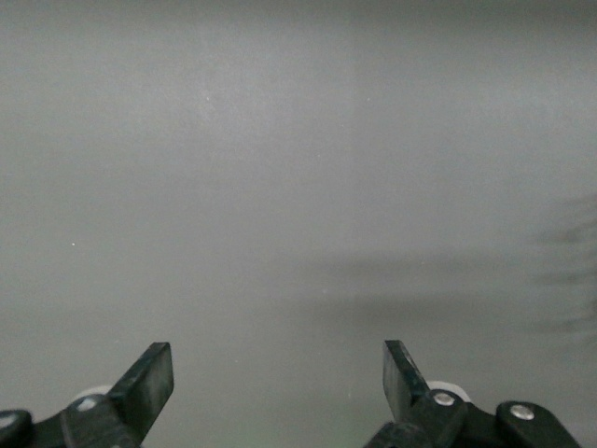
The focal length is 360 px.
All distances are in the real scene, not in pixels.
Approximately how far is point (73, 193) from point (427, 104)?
1.758 ft

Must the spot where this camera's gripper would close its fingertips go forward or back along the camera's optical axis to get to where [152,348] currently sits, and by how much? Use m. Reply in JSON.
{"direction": "back", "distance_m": 0.025}

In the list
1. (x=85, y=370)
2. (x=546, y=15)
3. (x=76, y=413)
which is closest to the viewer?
(x=76, y=413)

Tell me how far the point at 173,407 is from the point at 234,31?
590 mm

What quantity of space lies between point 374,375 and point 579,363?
33.2 centimetres

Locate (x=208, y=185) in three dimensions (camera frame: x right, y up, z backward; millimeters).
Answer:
(-137, 63, -533)

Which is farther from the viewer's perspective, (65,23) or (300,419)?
(300,419)

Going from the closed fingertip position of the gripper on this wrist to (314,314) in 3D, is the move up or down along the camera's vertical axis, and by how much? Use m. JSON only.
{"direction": "down", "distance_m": 0.072}

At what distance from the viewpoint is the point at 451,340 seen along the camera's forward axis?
0.573 metres

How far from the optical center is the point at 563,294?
0.561 meters

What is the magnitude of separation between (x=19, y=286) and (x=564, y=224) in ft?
2.773

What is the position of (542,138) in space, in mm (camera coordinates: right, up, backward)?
(350, 130, -521)

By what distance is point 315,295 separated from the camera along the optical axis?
561 mm

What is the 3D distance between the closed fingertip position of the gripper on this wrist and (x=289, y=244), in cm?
38.5

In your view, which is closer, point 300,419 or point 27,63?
point 27,63

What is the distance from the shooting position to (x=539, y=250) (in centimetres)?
54.9

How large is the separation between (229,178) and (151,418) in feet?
1.401

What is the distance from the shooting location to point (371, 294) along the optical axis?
0.561 meters

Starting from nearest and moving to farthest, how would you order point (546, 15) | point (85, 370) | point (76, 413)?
1. point (76, 413)
2. point (546, 15)
3. point (85, 370)

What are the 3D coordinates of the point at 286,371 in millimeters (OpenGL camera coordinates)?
(-24, -233, -583)

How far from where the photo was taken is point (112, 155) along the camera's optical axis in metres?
0.526

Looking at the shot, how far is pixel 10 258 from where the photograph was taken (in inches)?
21.72

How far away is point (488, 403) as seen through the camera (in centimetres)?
59.2

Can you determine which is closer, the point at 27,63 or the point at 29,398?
the point at 27,63

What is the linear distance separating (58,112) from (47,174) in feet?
0.300

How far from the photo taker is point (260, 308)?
56.5 centimetres

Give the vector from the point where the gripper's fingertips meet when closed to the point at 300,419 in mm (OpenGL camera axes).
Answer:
(9, -256, -433)
